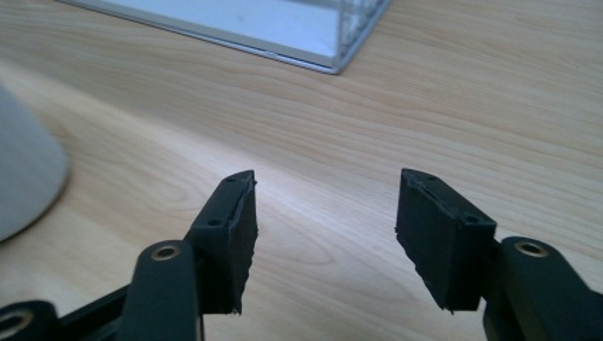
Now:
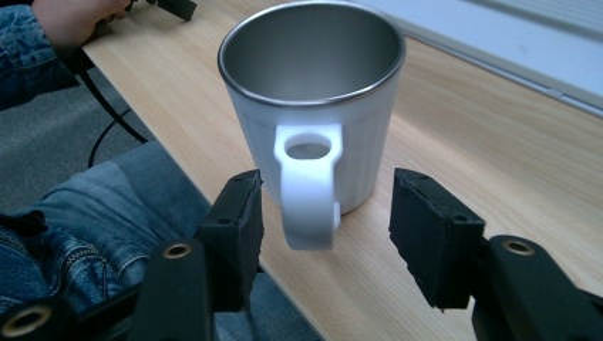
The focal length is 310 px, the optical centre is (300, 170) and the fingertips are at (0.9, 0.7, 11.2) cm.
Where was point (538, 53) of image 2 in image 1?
[255, 20]
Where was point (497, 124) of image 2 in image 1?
[217, 94]
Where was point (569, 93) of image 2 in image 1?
[280, 51]
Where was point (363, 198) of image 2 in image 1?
[44, 206]
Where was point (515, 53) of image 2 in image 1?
[234, 23]
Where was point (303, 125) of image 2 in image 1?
out of view
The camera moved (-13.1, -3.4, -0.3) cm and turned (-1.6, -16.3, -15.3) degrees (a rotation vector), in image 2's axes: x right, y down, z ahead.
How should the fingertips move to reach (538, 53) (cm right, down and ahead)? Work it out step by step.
In image 1: (255, 20)
Lens distortion: small
With the camera's turn undone = (255, 20) rotated by (1.6, 16.3, 15.3) degrees = (387, 12)
Parallax in x = 387 - 538 = -151 px
Pixels from centre = 387 - 300 = 87 px
Depth = (focal length * move right - pixels from centre * move ahead) / parallax = (310 * (-13.1) - 87 * (-0.3)) / (-151) = (-4061 - (-26.1)) / (-151) = -4034.9 / (-151) = 26.7 cm
Right of the camera: about 20.7 cm
Down from the camera: about -10.2 cm
Offset = (right, down, depth) - fingertips = (20.7, -10.2, 26.7) - (0.9, 0.7, 11.2) = (19.8, -10.9, 15.5) cm
Would the fingertips close on that exact spot? no
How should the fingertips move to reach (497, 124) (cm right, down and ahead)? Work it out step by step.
In image 1: (217, 94)
Lens distortion: small
With the camera's turn undone = (217, 94) rotated by (1.6, 16.3, 15.3) degrees = (329, 80)
Parallax in x = 329 - 497 = -168 px
Pixels from centre = 329 - 300 = 29 px
Depth = (focal length * move right - pixels from centre * move ahead) / parallax = (310 * (-13.1) - 29 * (-0.3)) / (-168) = (-4061 - (-8.7)) / (-168) = -4052.3 / (-168) = 24.1 cm
Right of the camera = (x - centre x) * depth / focal length = (497 - 300) * 24.1 / 310 = 15.3 cm
Down from the camera = (y - centre y) * depth / focal length = (124 - 170) * 24.1 / 310 = -3.6 cm
Offset = (right, down, depth) - fingertips = (15.3, -3.6, 24.1) - (0.9, 0.7, 11.2) = (14.4, -4.3, 12.9) cm
Would the fingertips close on that exact spot? no
